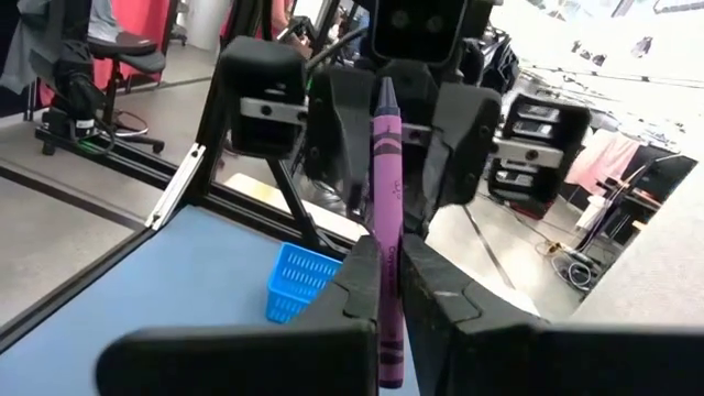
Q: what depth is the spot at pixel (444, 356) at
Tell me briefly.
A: Roughly 64 mm.
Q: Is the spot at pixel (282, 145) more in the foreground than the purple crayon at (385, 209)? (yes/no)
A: No
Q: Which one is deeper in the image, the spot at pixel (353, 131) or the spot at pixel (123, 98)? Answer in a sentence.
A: My answer is the spot at pixel (123, 98).
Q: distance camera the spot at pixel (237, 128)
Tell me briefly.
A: Approximately 211 mm.
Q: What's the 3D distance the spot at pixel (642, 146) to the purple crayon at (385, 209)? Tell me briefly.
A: 4789 mm or so.
